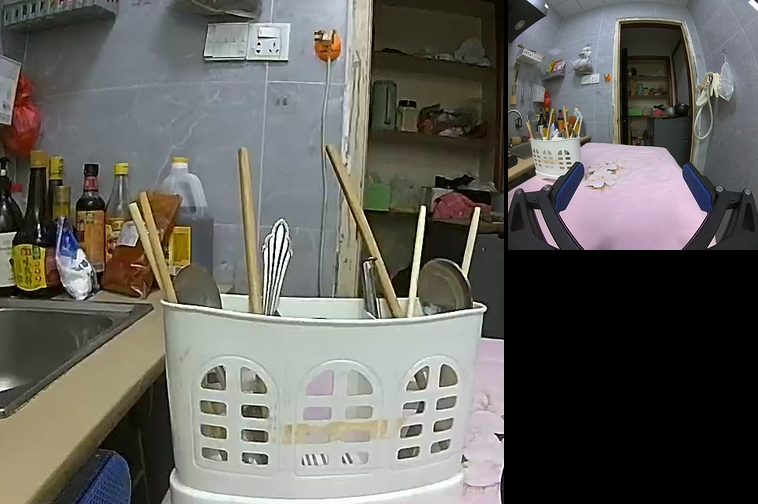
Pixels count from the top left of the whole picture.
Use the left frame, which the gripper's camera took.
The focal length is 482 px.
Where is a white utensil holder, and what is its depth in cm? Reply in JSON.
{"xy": [319, 411], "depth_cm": 24.3}
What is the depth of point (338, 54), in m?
0.857
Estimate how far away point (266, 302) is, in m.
0.296
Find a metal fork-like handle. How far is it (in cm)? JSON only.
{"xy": [277, 260], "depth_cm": 30.0}
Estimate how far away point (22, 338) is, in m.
0.712
